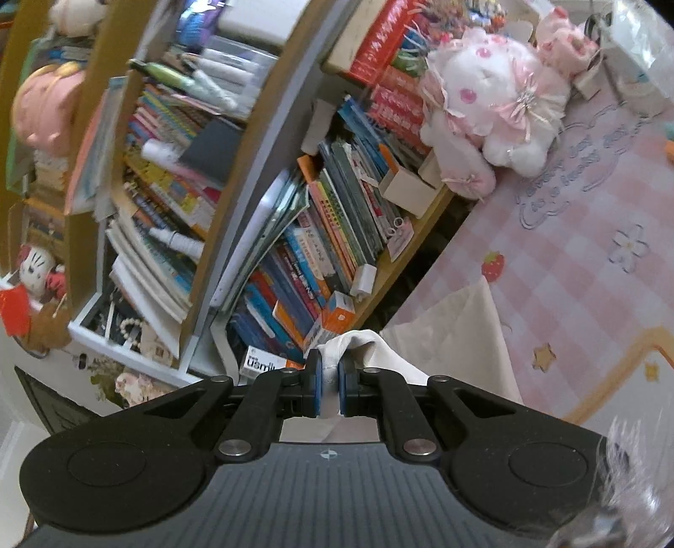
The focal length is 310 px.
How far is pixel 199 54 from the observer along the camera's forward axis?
0.318m

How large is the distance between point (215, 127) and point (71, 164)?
261 millimetres

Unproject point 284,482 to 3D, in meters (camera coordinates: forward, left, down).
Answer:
(0.047, 0.008, 0.035)

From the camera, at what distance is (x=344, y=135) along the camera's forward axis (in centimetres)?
48.4

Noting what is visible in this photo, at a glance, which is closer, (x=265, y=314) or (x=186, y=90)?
(x=186, y=90)

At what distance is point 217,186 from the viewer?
0.437 metres

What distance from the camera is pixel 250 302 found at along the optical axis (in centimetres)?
61.6

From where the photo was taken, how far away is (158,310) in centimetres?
46.9

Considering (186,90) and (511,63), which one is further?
(186,90)

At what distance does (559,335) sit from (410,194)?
0.301 metres

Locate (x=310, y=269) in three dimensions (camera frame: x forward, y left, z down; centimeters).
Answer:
(57.5, 3.4, -2.2)

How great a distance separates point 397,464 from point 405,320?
0.429m

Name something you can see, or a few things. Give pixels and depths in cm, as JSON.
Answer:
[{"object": "bookshelf", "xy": [261, 211], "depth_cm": 41.6}, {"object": "table cover", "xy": [590, 253], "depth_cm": 21.2}]

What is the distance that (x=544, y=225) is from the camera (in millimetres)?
278

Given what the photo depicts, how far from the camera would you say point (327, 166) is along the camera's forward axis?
1.579ft

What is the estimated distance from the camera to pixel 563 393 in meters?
0.194

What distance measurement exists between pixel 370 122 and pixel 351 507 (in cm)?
48.5

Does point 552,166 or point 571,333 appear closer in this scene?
point 571,333
